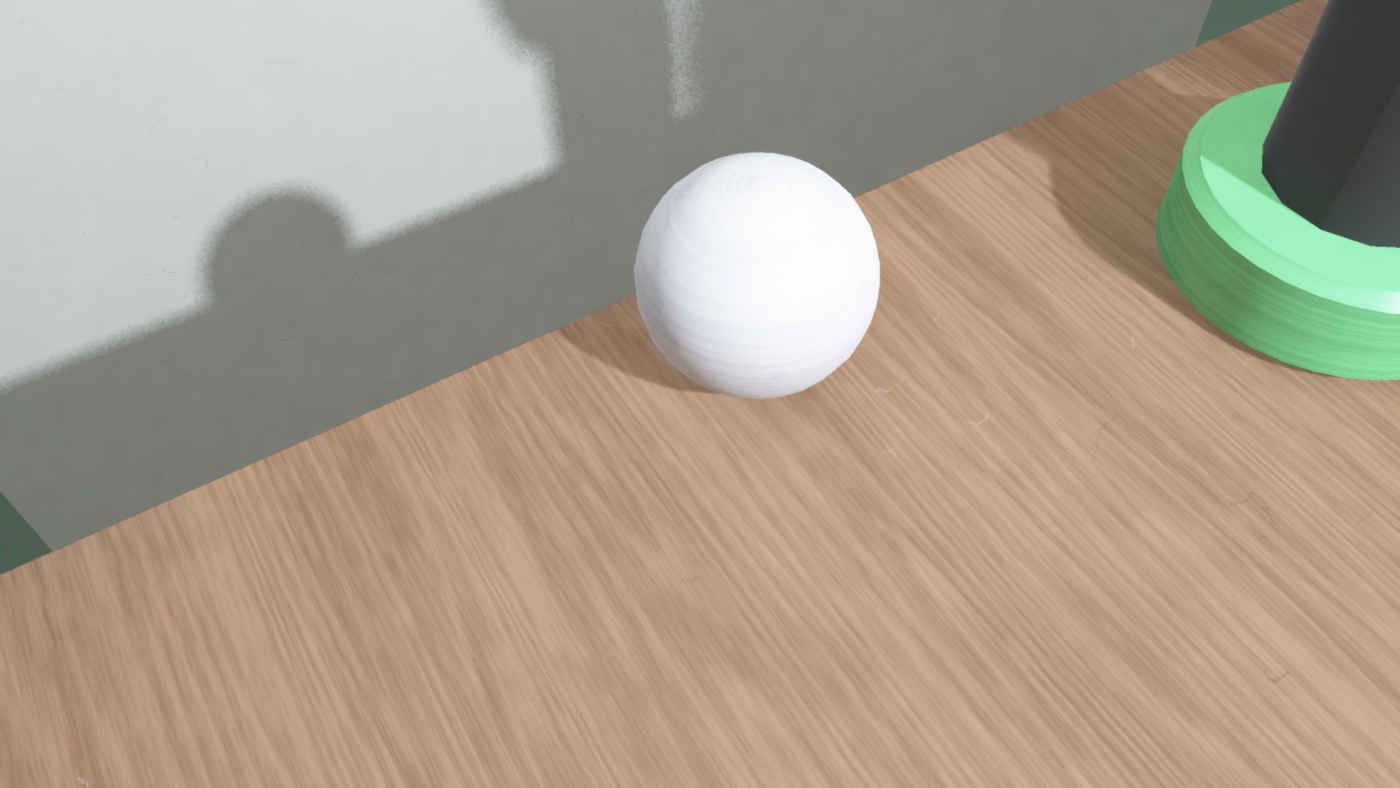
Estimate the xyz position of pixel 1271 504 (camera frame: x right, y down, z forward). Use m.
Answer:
(0.152, 0.029, 0.307)

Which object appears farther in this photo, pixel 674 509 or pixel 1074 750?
pixel 674 509

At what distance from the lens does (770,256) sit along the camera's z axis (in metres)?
0.283

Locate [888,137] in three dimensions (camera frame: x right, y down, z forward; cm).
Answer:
(15.1, -20.6, 92.7)

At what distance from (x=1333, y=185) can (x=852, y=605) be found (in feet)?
0.570

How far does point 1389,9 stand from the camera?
278 millimetres

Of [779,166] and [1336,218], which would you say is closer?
[779,166]

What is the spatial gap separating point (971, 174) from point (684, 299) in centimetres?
14.8

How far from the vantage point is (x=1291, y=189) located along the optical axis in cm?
32.4

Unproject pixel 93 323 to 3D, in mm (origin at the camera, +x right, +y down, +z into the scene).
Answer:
(-345, -40, 656)

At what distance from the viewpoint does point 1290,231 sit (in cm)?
32.2

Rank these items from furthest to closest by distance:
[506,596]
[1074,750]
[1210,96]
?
[1210,96]
[506,596]
[1074,750]

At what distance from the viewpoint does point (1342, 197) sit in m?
0.312

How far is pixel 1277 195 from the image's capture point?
331 mm

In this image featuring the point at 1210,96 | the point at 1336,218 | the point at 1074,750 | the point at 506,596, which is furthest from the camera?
the point at 1210,96

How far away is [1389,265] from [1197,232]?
50mm

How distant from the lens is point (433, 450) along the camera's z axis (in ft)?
1.058

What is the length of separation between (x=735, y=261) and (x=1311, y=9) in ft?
1.002

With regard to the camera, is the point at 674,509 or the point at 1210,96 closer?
the point at 674,509

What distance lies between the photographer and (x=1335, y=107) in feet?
0.989

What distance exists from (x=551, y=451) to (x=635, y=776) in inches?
3.76

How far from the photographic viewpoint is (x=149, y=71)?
576 mm
